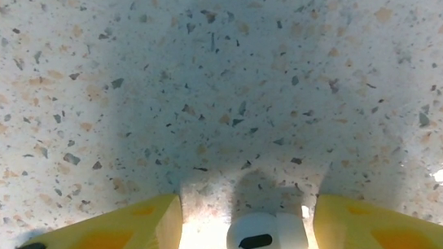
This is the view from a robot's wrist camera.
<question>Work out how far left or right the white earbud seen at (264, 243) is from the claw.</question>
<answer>right: 0.4 cm</answer>
